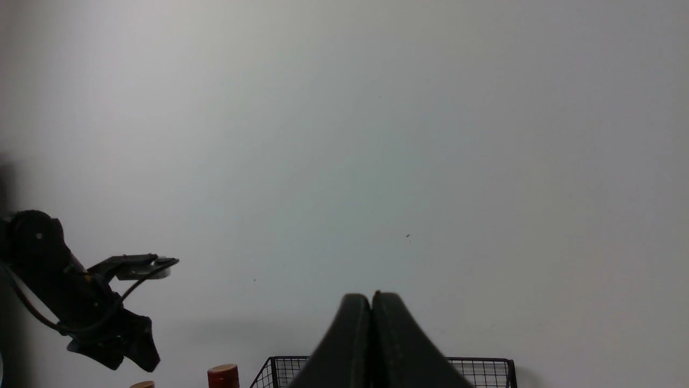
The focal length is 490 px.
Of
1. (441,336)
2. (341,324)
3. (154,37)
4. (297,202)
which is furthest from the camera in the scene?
(154,37)

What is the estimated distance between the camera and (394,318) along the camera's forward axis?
0.326 feet

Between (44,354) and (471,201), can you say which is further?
(44,354)

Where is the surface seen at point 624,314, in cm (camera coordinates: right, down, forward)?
(30.2, 12.6, 55.1)

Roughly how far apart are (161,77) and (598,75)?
0.663 meters

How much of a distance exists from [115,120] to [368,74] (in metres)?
0.493

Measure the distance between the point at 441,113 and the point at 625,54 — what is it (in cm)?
21.2

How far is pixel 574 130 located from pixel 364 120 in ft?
0.871

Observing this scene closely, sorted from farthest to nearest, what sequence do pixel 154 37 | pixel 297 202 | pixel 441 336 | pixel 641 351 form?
pixel 154 37 → pixel 297 202 → pixel 441 336 → pixel 641 351

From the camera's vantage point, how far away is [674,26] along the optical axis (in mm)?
522

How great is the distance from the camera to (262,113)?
746 mm

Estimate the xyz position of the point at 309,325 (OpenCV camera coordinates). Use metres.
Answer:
(-0.068, 0.184, 0.735)

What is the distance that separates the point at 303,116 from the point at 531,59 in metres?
0.318

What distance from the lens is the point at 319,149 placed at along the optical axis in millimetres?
708

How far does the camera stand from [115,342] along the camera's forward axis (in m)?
0.612

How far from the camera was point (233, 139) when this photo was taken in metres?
0.772

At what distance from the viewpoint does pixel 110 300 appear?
59.4 centimetres

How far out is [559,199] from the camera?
0.575 m

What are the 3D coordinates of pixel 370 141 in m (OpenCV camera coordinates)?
(0.021, -0.085, 0.673)

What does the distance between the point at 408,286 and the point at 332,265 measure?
0.119 meters

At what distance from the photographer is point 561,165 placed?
0.572 metres

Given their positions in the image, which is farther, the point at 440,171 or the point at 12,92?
the point at 12,92

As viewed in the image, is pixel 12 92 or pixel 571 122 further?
pixel 12 92
